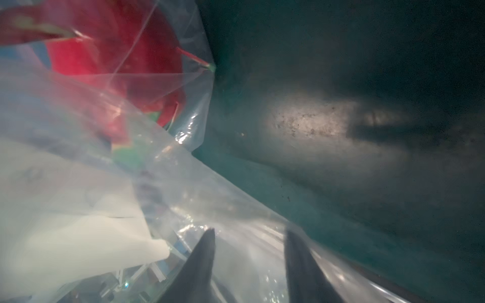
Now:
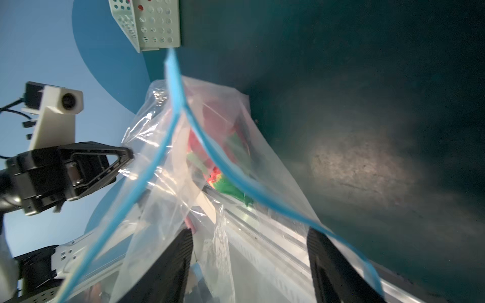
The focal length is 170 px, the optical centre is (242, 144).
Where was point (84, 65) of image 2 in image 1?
out of view
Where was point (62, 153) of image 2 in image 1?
moved
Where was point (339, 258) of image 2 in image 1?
on the gripper
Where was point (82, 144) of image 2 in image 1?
moved
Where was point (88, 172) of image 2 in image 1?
moved
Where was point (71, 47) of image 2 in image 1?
out of view
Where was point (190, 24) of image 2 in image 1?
out of view
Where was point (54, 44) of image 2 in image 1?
out of view
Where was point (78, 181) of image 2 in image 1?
moved
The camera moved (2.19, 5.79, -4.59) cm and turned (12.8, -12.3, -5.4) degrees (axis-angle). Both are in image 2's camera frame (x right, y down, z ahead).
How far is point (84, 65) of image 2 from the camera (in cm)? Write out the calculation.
Match in image 1: out of view, so can't triangulate
Depth ≈ 61.7 cm
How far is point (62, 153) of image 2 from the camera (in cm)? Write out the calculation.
Match in image 1: it moved, so can't triangulate
Depth ≈ 19.8 cm
